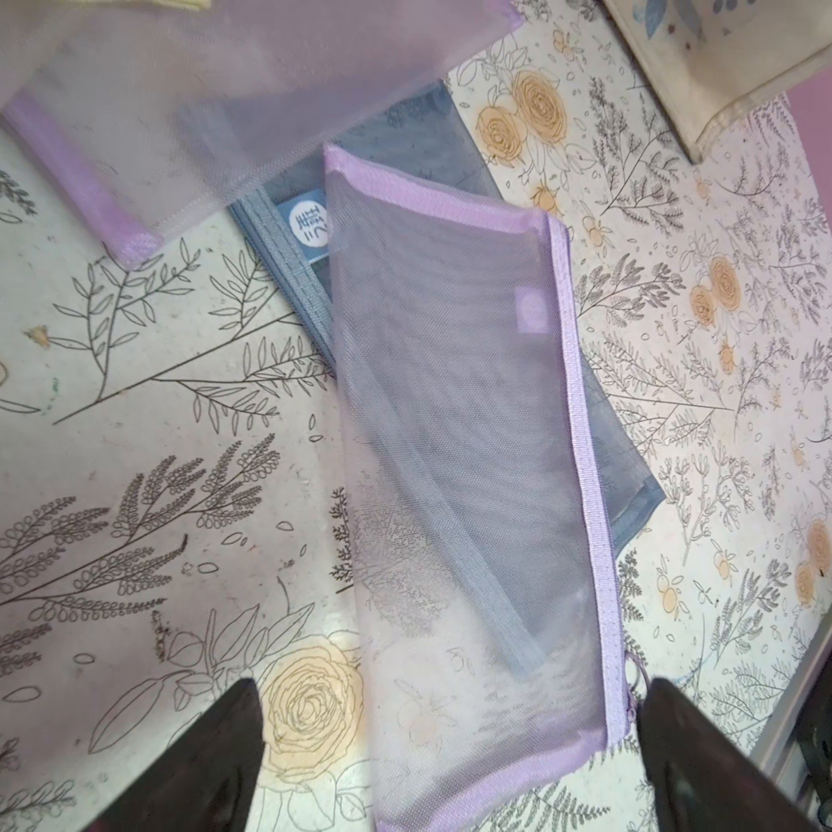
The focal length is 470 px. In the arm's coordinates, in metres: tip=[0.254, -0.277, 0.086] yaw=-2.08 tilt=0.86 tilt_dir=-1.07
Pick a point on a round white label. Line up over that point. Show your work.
Round white label: at (306, 215)
Going straight down, the gripper lands at: (342, 637)
Offset right in the picture ≈ -0.024 m
Offset up in the picture ≈ 0.139 m
Picture right, in the arm's axes = (cos(yaw), sin(yaw)) = (cos(-2.08), sin(-2.08)) = (-0.487, -0.873)
Picture up, in the arm's axes = (-sin(yaw), cos(yaw)) = (0.873, -0.487)
Move = offset right * picture right + offset up * picture up = -0.024 * (-0.487, -0.873) + 0.139 * (0.873, -0.487) = (0.133, -0.047) m
Goal = tip + move = (0.254, -0.277) + (0.133, -0.047) = (0.387, -0.324) m
Length of the move = sqrt(0.133^2 + (-0.047)^2) = 0.141 m
Lined up to begin with (within 0.02 m)? 0.141 >= 0.02, so no
